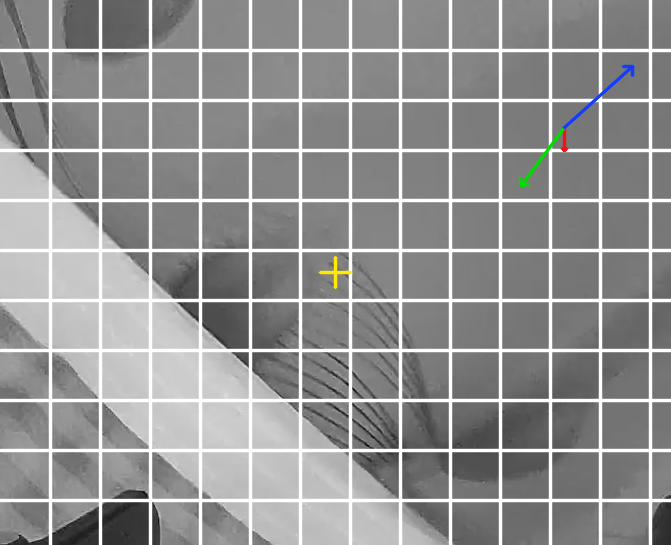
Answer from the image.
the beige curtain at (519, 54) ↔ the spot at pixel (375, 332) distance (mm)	137
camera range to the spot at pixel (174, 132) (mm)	317
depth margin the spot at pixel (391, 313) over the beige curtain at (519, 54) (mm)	49
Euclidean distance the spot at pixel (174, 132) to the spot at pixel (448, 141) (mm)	117
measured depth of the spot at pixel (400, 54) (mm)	292
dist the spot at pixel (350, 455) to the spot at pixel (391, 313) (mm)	77
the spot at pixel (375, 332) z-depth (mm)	337
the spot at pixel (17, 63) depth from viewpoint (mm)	313
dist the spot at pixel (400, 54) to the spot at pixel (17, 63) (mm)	174
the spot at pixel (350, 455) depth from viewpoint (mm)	357
